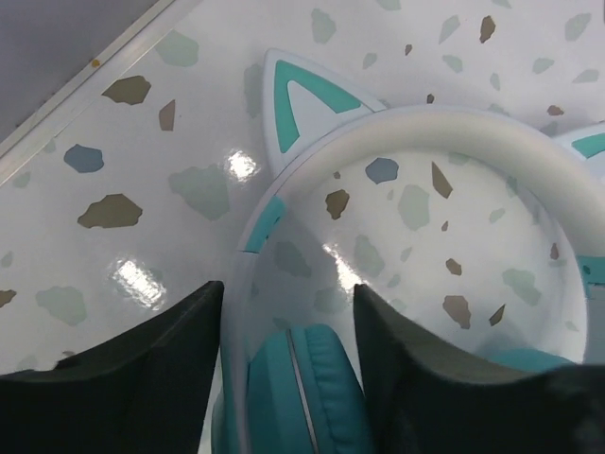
**Question:** Which one is more distant from the lens: the spot at (581,344) or the spot at (113,203)? Tell me briefly.
**Answer:** the spot at (581,344)

**Question:** Of the spot at (179,344) and the spot at (591,218), which sits deeper in the scene? Answer in a sentence.
**Answer:** That would be the spot at (591,218).

**Question:** is the spot at (401,77) behind the spot at (240,329) depth-wise
Reply YES or NO.
**Answer:** YES

**Question:** Find the distance between the spot at (79,169) and the camera. Tell me briefly.
**Answer:** Approximately 6.2 in.

